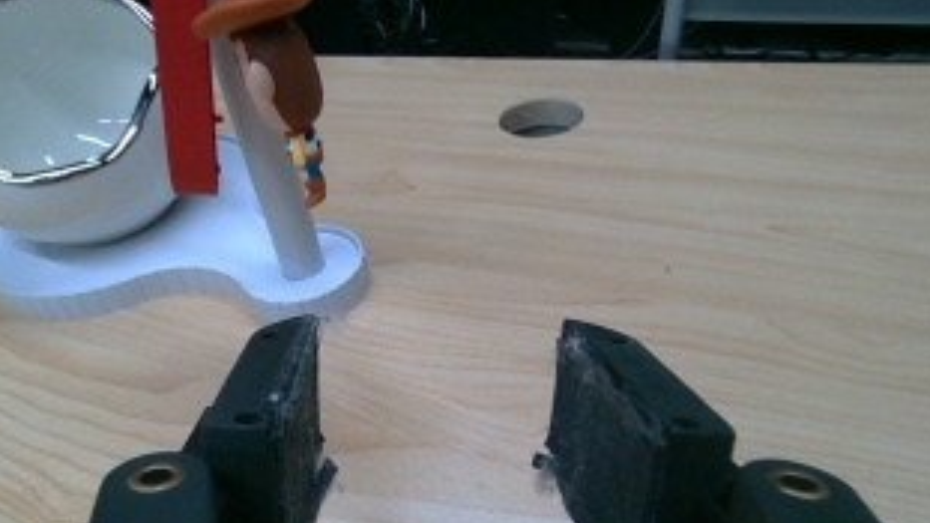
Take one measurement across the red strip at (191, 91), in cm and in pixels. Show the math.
Actual span ~ 1.6 cm
Edge pixels: (162, 94), (209, 90)
Span in the image = sqrt((209 - 162)**2 + (94 - 90)**2) = 47 px
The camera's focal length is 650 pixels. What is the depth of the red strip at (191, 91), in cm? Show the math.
Distance from the camera = focal length * actual span / span in the image = 650 * 1.6 / 47 = 22.1 cm
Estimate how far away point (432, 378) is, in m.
0.254
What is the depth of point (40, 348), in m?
0.312
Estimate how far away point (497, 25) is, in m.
1.736
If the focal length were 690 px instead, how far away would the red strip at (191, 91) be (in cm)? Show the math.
Distance from the camera = focal length * actual span / span in the image = 690 * 1.6 / 47 = 23.5 cm
